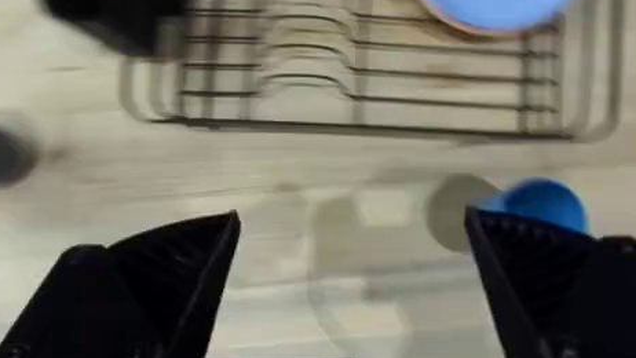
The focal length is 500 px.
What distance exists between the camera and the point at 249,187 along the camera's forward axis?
0.497 m

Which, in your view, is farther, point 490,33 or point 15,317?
point 15,317

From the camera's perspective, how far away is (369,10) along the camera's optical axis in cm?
50.3

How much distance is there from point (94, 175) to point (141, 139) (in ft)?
0.186

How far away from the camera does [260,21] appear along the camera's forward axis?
50.6 cm

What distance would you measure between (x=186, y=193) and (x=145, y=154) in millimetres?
56

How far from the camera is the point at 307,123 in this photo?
0.473 metres

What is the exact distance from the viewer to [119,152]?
1.655 feet

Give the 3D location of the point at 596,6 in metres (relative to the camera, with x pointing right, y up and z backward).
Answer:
(0.282, 0.175, -0.492)

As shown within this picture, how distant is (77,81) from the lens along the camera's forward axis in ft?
1.675

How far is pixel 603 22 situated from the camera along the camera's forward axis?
0.491 m

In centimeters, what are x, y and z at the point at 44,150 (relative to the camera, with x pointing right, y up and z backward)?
(-26.7, 2.8, -50.7)

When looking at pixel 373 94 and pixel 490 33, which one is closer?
pixel 490 33

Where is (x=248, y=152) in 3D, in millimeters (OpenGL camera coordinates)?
(-68, 26, -499)

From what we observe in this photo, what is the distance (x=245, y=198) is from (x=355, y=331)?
16.6 centimetres

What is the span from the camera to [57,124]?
50.8 cm

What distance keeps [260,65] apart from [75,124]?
19.1 centimetres

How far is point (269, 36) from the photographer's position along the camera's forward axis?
0.504m

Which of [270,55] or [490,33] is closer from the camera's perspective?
[490,33]

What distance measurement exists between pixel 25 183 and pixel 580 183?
21.42 inches

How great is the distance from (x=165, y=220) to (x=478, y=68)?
343 millimetres
